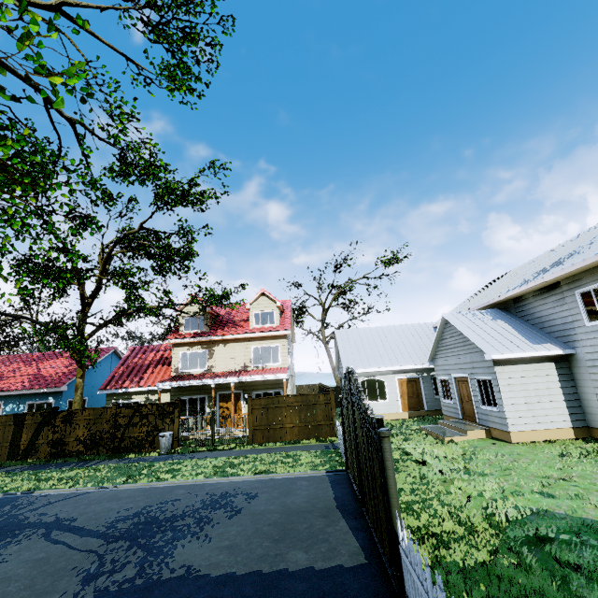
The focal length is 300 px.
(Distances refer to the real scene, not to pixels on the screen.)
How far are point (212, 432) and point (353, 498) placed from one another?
9608mm

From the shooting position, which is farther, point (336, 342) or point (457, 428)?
point (336, 342)

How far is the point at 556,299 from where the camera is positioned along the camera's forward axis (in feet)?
41.2

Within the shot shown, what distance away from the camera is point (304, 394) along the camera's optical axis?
15961 mm

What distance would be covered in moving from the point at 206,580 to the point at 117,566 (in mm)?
2054

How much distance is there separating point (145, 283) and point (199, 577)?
16069mm

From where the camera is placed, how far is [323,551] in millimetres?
5840

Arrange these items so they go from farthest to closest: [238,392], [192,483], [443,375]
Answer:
[238,392]
[443,375]
[192,483]

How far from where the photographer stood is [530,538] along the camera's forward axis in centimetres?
561

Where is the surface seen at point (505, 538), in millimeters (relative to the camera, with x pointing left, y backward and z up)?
(-3794, -5480, -4393)

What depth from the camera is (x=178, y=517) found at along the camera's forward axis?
25.9ft

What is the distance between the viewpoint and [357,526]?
22.0 ft

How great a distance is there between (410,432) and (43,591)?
14315 millimetres

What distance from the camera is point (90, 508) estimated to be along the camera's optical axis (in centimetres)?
895

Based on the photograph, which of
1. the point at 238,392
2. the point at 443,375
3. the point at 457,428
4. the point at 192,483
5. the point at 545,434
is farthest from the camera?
the point at 238,392

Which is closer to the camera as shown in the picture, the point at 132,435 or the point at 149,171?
the point at 132,435

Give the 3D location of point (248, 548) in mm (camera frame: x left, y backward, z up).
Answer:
(1051, -6172, -5140)

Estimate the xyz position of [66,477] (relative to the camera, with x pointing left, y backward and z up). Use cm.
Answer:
(954, -1229, -735)

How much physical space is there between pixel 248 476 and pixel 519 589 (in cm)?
850

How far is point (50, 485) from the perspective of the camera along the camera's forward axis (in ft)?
37.5

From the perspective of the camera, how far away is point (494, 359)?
12.4 meters

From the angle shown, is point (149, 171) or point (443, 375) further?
point (149, 171)

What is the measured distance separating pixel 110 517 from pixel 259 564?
17.3 feet
